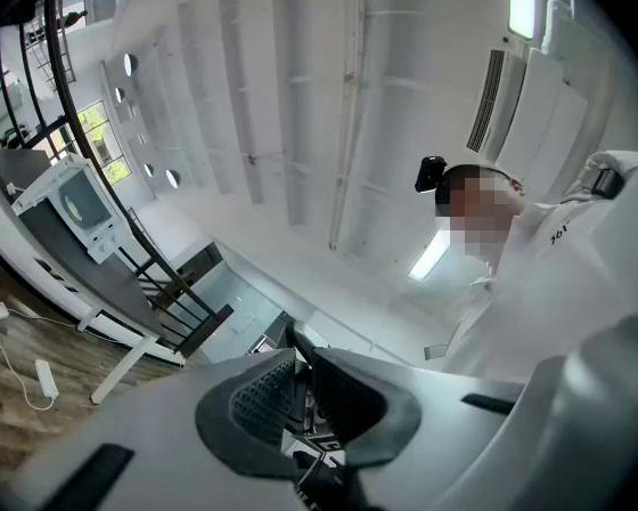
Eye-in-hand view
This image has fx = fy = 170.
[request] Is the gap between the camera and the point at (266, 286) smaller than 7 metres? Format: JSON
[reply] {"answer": true}
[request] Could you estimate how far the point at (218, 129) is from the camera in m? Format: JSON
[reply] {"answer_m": 3.47}
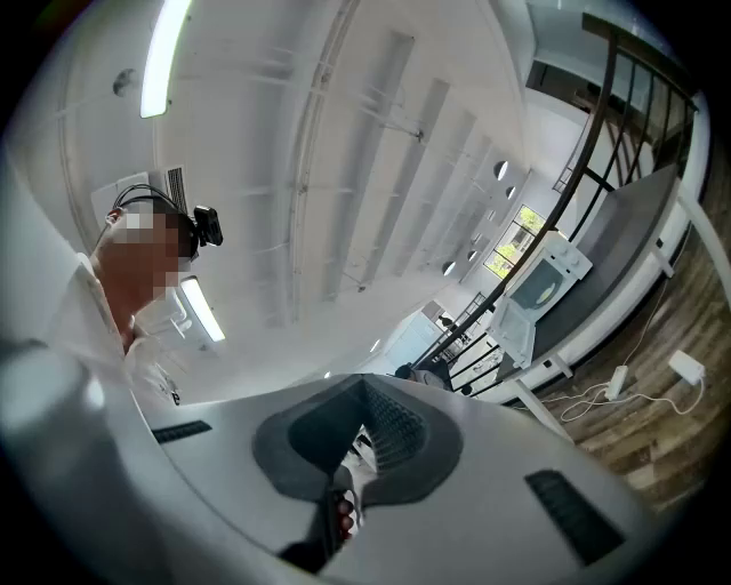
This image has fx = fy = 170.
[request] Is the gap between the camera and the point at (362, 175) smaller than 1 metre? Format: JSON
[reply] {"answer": false}
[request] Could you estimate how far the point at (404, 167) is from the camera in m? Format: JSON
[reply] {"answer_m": 3.41}
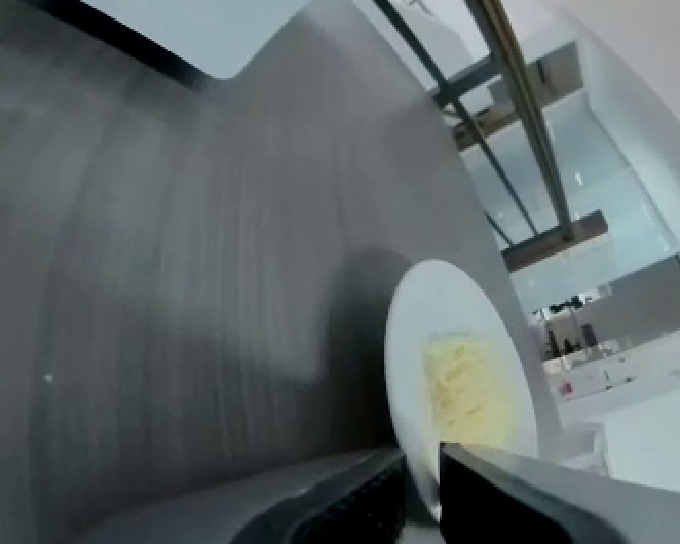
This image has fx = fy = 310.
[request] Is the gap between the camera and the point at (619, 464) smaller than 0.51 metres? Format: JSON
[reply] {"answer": false}
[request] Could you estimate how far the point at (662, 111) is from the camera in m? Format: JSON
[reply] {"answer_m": 1.56}
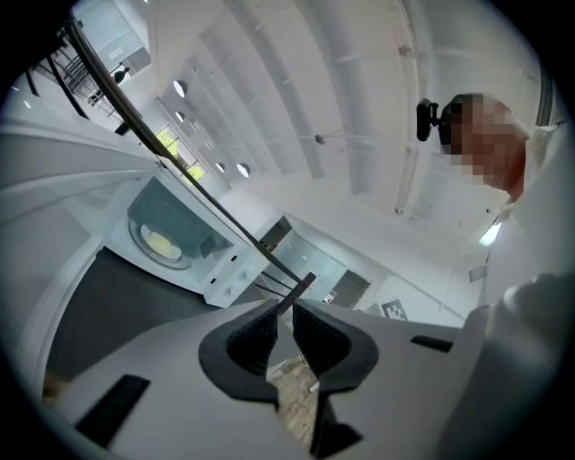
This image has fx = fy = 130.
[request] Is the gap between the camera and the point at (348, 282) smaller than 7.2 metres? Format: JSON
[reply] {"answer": true}
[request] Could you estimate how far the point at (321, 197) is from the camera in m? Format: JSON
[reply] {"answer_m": 3.85}
